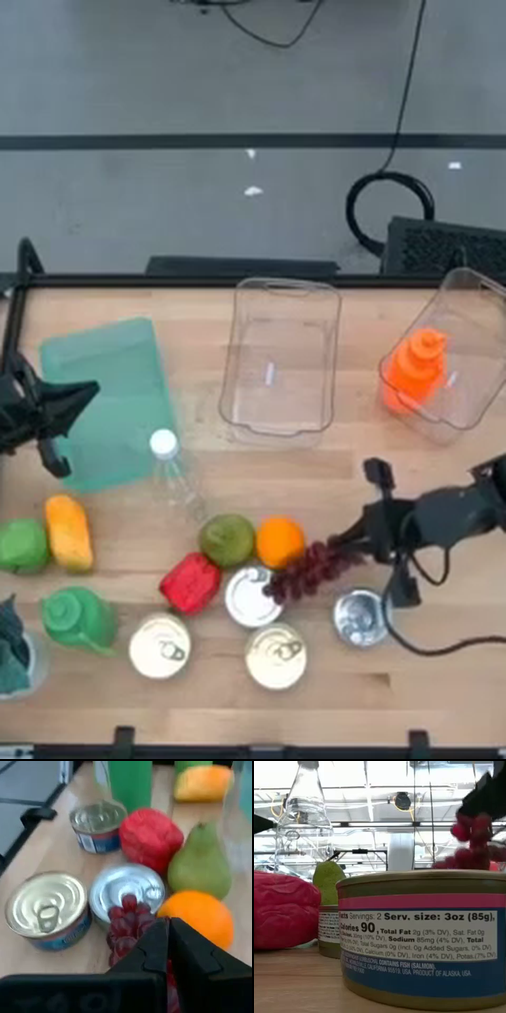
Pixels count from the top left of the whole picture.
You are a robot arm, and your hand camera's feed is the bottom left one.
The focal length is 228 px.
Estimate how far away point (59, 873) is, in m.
0.265
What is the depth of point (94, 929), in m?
0.267
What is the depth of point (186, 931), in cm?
8.7
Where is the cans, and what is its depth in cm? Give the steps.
Position in the image: (48, 909)
Endpoints: (6, 910), (88, 910)
Span in pixels = 88 - 6 = 82 px
Actual span ≈ 8.5 cm
Depth = focal length * actual span / span in pixels = 228 * 8.5 / 82 = 23.6 cm
